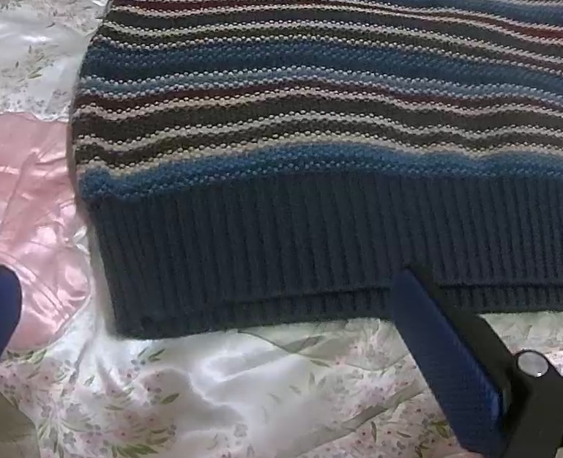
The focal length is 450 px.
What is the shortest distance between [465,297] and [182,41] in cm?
26.9

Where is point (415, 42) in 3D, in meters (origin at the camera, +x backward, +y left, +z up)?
(-0.334, -0.114, 0.145)

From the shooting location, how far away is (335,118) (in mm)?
293

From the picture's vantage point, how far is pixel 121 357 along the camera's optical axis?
225mm

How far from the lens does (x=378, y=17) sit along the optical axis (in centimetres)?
34.7

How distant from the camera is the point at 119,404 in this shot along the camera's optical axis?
0.21 meters

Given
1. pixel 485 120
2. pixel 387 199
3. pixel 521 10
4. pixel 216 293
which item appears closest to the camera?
pixel 216 293

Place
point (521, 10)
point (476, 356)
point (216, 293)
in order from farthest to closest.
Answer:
point (521, 10) > point (216, 293) > point (476, 356)

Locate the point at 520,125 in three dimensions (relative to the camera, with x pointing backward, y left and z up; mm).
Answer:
(-297, -181, 67)

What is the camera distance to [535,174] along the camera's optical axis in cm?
27.9

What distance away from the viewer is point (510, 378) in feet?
0.25

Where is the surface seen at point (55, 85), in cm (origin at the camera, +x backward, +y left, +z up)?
(-29.6, 16.9, 10.5)

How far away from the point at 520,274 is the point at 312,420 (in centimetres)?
15.1

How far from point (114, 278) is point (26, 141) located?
12.6cm

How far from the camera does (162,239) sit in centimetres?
24.8

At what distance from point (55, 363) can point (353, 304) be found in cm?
16.6

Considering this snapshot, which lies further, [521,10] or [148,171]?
[521,10]

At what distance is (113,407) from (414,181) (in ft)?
0.72

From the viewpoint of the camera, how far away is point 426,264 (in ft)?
0.84

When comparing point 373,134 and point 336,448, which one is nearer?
point 336,448

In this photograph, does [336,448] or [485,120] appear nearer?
[336,448]

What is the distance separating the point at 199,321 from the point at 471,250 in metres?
0.16

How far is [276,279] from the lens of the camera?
0.25 m
